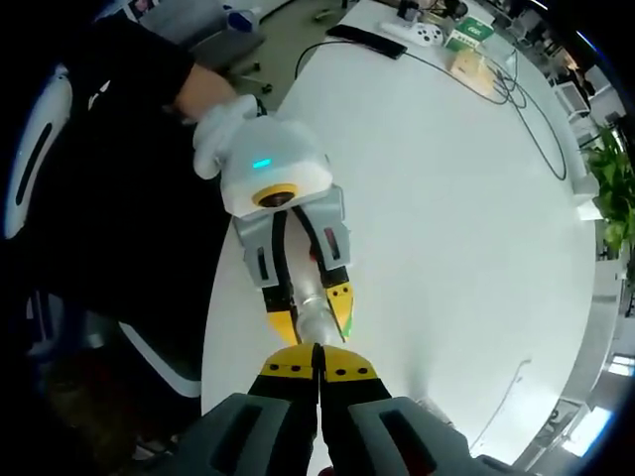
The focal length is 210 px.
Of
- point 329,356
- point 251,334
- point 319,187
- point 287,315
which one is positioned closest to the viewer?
point 329,356

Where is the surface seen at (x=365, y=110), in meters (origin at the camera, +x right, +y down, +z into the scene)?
(0.055, -0.191, 0.252)

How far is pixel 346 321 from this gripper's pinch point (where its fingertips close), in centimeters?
4.2

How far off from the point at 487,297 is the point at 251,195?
0.33 m

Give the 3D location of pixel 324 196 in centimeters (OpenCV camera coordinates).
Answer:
(-0.1, -3.8, 16.2)

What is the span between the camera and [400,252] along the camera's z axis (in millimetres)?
237

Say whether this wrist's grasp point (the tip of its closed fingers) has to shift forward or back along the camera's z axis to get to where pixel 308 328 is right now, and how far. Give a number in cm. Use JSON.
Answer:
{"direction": "forward", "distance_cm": 3.4}

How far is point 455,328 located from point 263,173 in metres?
0.29

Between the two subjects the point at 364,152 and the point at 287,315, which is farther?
the point at 364,152

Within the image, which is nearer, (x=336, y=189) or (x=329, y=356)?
(x=329, y=356)

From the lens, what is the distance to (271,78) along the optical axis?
106.8cm

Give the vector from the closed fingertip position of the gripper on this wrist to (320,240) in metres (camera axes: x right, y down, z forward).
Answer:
(-0.016, -0.059, 0.038)

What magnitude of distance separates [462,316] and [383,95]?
1.136 feet

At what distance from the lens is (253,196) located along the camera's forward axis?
11.0cm

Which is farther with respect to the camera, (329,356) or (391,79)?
(391,79)

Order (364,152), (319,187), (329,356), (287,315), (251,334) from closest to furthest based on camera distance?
(329,356) → (319,187) → (287,315) → (251,334) → (364,152)

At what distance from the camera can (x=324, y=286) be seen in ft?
0.55

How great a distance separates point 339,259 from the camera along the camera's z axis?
0.17 metres

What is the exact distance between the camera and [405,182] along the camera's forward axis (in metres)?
0.24

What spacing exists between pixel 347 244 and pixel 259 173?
93 millimetres

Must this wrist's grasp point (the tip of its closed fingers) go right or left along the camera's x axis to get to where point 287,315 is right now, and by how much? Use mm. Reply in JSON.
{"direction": "left", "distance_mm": 43}

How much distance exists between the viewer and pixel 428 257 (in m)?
0.24

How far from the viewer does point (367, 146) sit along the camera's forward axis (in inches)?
9.69

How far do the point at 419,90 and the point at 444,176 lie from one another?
17.0cm

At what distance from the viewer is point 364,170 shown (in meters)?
0.24

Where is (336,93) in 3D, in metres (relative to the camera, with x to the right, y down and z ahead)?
(0.015, -0.222, 0.251)

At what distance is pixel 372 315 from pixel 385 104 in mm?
295
